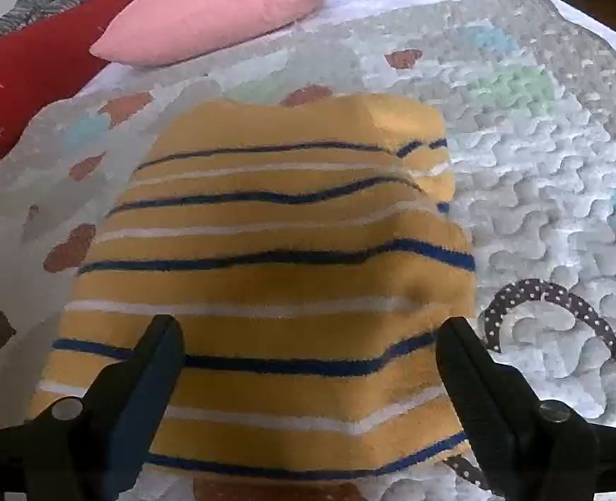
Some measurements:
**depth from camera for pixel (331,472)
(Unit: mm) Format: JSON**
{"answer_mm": 140}

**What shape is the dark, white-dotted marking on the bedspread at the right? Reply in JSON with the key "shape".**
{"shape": "curved arc"}

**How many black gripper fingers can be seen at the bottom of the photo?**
There are two black gripper fingers.

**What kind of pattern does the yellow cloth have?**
It has dark blue and whitish stripes running across it.

